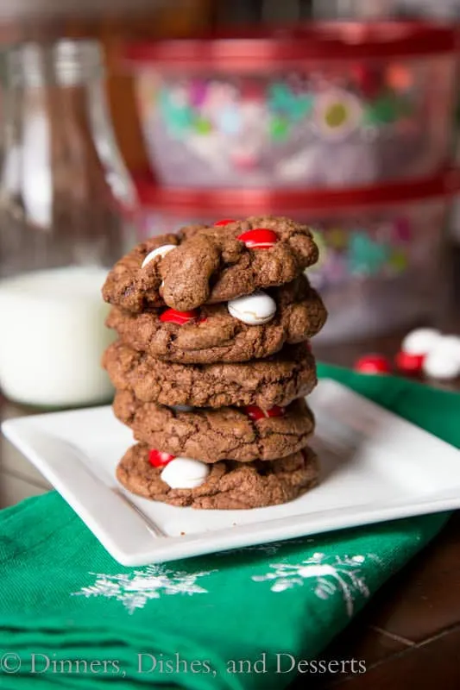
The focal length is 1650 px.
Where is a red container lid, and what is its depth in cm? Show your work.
Position in the image: (295, 47)
Opposite edges: (124, 57), (456, 36)
Size in pixels = sqrt((456 - 124)**2 + (57 - 36)**2) = 333 px
True size ~ 16.1 cm
Depth = focal length * true size / size in pixels = 1650 * 16.1 / 333 = 79.8 cm
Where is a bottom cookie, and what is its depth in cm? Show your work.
Position in the image: (223, 481)
Opposite edges: (118, 479), (317, 481)
Size in pixels = sqrt((317 - 118)**2 + (481 - 479)**2) = 199 px
True size ~ 6.7 cm
Depth = focal length * true size / size in pixels = 1650 * 6.7 / 199 = 55.6 cm
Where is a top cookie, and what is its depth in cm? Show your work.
Position in the image: (210, 264)
Opposite edges: (103, 288), (313, 241)
Size in pixels = sqrt((313 - 103)**2 + (288 - 241)**2) = 215 px
True size ~ 7.0 cm
Depth = focal length * true size / size in pixels = 1650 * 7.0 / 215 = 53.7 cm
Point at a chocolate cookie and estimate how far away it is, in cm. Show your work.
Position in the image: (223, 328)
Opposite edges: (122, 340), (325, 316)
Size in pixels = sqrt((325 - 122)**2 + (340 - 316)**2) = 204 px
True size ~ 6.7 cm
Depth = focal length * true size / size in pixels = 1650 * 6.7 / 204 = 54.2 cm
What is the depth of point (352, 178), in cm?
81.2
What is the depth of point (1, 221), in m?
0.76
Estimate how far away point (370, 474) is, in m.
0.58
